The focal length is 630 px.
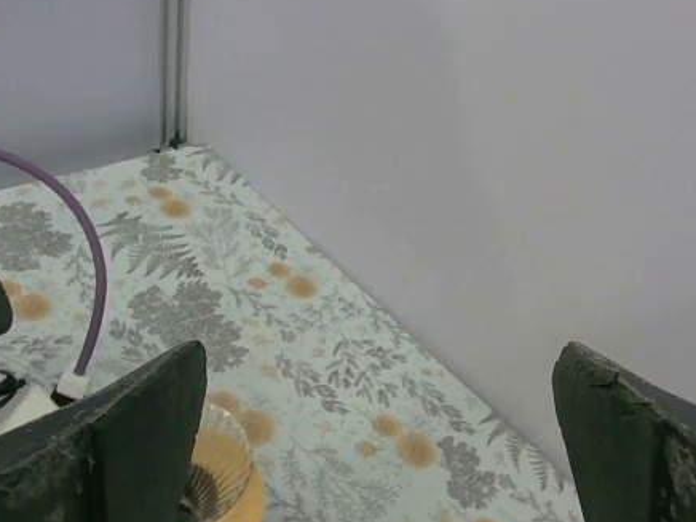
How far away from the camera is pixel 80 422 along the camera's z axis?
0.098 metres

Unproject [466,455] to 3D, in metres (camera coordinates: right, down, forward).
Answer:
(0.127, 0.208, 0.652)

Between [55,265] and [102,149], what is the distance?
0.291 m

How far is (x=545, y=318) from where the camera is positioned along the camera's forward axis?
2.047 feet

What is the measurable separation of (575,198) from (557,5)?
164mm

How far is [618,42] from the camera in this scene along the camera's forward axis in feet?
1.596

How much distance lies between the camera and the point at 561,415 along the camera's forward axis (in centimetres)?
14.1

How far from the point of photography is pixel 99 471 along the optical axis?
0.095m

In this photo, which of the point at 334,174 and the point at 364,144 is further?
the point at 334,174

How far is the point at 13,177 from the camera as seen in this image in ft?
2.943

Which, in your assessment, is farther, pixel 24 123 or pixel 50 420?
pixel 24 123

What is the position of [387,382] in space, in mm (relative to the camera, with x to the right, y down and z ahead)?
(45, 139, 709)

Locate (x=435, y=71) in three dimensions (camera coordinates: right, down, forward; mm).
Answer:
(88, -189, 627)

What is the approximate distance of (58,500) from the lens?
0.274ft

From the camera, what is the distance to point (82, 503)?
0.296ft

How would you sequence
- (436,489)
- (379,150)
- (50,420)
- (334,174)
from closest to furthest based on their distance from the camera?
(50,420) < (436,489) < (379,150) < (334,174)

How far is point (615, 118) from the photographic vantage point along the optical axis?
508mm

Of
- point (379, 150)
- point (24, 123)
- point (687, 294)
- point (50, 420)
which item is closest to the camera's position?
point (50, 420)

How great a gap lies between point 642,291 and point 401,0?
0.365 m

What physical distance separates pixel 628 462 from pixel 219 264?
734 millimetres

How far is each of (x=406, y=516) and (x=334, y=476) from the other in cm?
7.9

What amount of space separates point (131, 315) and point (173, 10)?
1.472 feet
